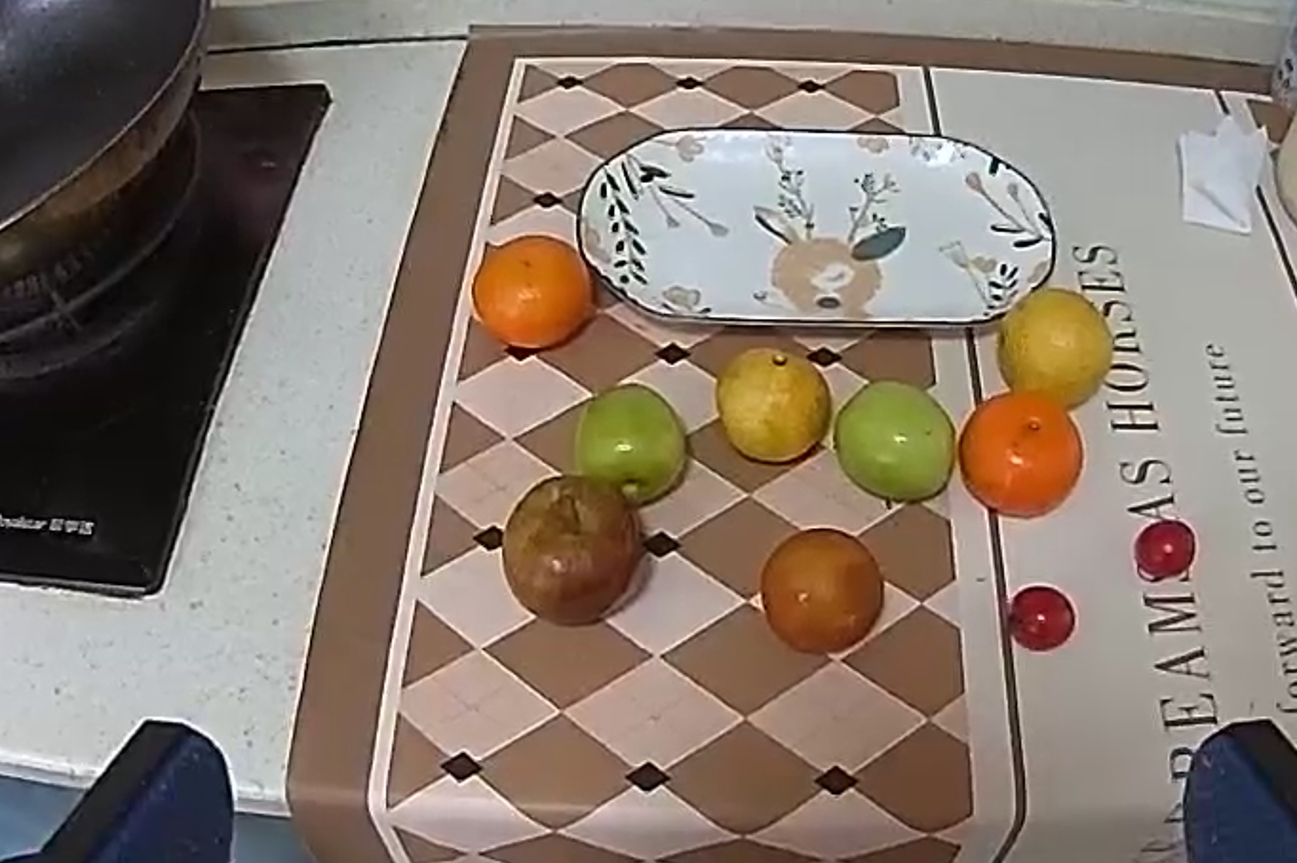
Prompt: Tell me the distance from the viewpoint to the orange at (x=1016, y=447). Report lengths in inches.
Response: 21.8in or so.

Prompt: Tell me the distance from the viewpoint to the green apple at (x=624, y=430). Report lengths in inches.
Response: 22.0in or so.

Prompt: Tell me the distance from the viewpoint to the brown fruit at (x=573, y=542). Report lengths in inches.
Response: 19.9in or so.

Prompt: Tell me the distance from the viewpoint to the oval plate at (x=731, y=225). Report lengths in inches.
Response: 27.1in or so.

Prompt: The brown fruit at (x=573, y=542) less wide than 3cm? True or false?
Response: false

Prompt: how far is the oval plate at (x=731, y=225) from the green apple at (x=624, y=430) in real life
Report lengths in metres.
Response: 0.183m

